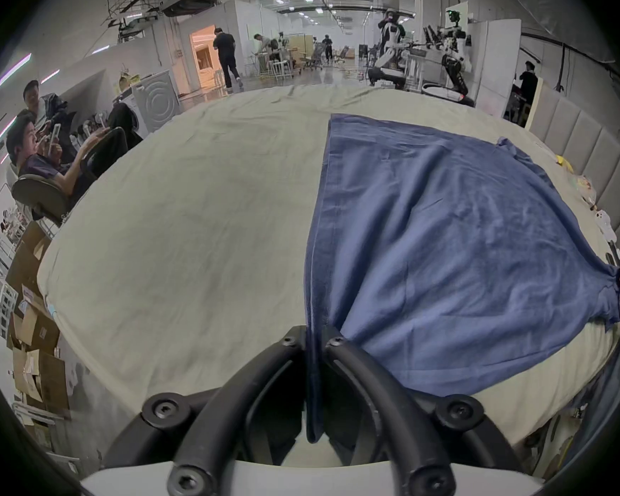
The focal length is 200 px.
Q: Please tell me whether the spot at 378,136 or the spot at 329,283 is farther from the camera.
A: The spot at 378,136.
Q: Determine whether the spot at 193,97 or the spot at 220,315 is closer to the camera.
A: The spot at 220,315.
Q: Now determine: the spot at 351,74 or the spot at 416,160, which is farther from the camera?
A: The spot at 351,74.
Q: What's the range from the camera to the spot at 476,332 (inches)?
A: About 4.8in.
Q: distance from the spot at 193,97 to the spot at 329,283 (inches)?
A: About 254.7in.
